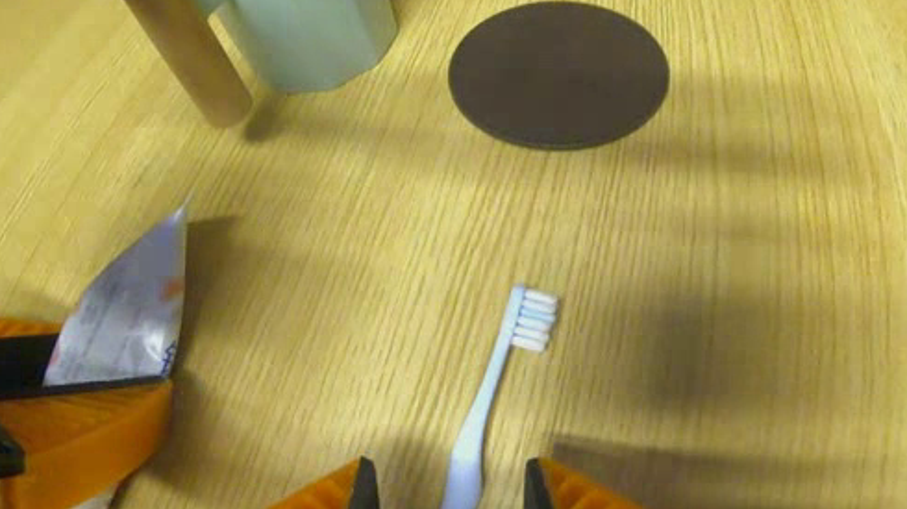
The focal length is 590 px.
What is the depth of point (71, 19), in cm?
36.8
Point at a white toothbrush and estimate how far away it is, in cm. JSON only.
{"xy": [530, 315], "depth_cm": 17.6}
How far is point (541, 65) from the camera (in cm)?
23.3
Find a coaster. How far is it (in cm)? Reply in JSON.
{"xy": [554, 65], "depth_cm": 23.2}
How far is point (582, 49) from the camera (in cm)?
23.4
